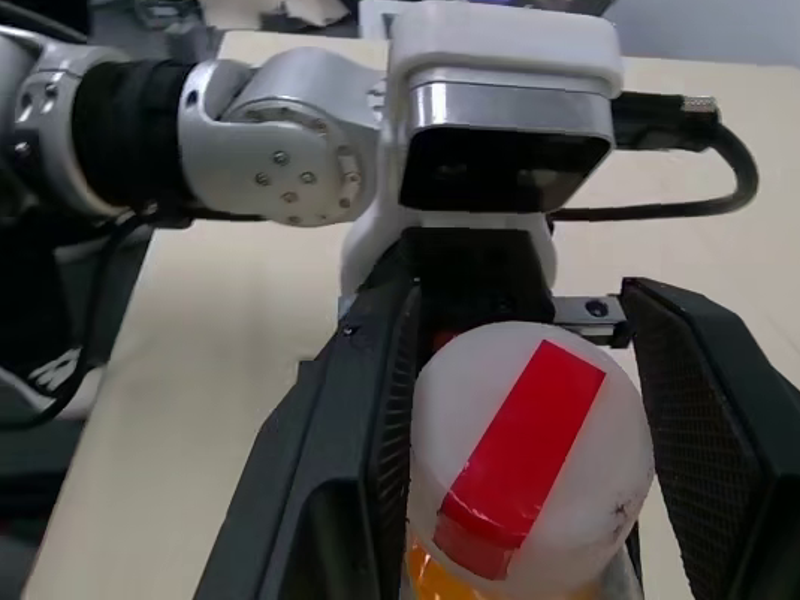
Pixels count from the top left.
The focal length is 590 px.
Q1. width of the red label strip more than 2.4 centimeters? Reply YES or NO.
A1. NO.

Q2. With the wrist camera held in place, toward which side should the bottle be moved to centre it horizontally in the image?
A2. left

